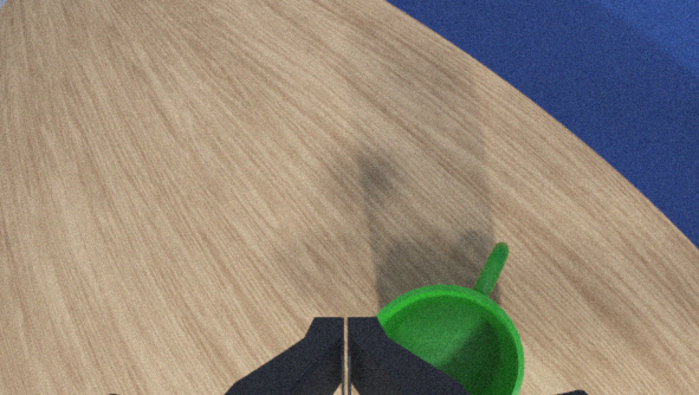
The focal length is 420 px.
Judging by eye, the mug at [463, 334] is 10.7 inches from the camera.
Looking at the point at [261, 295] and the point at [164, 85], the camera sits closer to the point at [261, 295].
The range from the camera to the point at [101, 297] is 14.1 inches.
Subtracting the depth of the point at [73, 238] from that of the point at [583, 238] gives -4.8 inches.
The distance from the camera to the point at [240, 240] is 13.4 inches.
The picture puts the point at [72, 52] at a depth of 20.2 inches.
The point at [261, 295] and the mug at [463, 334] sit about 6.1 inches from each other.
